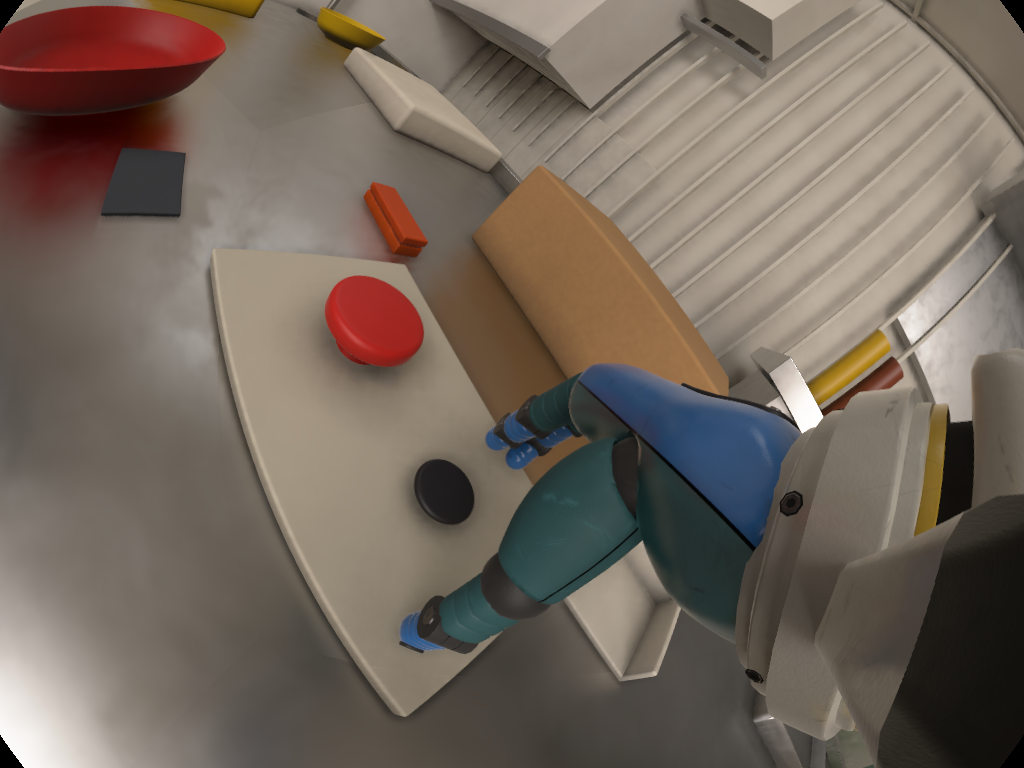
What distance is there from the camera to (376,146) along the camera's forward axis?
42.8 cm

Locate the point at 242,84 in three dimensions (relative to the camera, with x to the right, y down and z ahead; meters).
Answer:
(-0.348, -0.387, 0.281)

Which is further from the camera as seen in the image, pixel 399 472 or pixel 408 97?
pixel 408 97

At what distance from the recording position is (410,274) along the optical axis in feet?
0.947

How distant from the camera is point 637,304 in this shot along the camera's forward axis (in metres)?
0.349

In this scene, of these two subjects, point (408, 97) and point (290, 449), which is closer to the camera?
point (290, 449)

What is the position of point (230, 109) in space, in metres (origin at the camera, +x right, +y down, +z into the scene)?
(-0.304, -0.296, 0.243)

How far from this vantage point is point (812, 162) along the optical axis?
2.887ft

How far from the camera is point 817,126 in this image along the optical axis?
2.706ft

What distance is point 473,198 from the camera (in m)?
0.562

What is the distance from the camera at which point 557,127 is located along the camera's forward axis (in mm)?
1326

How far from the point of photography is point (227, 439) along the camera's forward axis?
0.134 meters

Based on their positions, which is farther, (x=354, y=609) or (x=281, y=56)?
(x=281, y=56)

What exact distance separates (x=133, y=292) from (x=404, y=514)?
190 mm

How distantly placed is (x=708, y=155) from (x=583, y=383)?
149.2 centimetres

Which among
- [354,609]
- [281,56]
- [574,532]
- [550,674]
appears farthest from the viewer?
[281,56]

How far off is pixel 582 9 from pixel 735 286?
1.099m

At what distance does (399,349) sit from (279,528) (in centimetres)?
10.6

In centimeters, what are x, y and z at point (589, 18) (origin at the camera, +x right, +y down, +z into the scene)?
(24.8, -116.8, 77.0)

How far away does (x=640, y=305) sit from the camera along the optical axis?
34.8cm

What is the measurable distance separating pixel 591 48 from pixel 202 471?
147.7cm

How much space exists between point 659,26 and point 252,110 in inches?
57.00

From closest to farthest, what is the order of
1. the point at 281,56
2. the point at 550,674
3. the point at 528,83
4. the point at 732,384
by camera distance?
1. the point at 550,674
2. the point at 281,56
3. the point at 732,384
4. the point at 528,83
